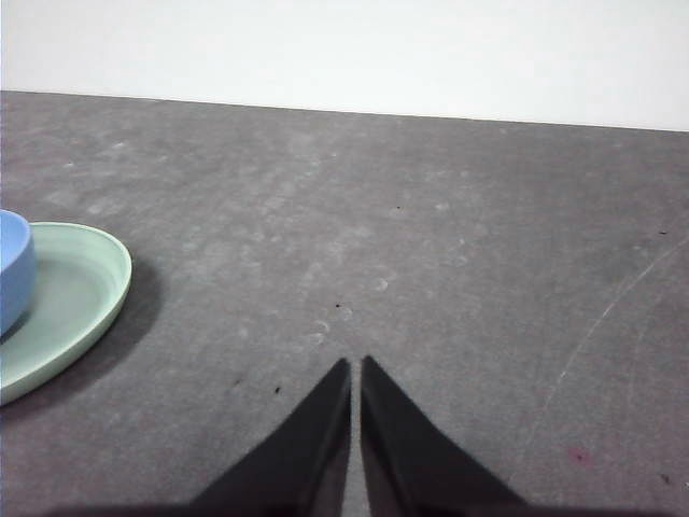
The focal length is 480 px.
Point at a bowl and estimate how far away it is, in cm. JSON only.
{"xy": [17, 275], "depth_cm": 28.3}
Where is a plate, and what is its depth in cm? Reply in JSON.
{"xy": [82, 263], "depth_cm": 37.2}
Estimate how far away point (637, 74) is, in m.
0.62
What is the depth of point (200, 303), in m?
0.34
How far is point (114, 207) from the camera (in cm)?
47.2
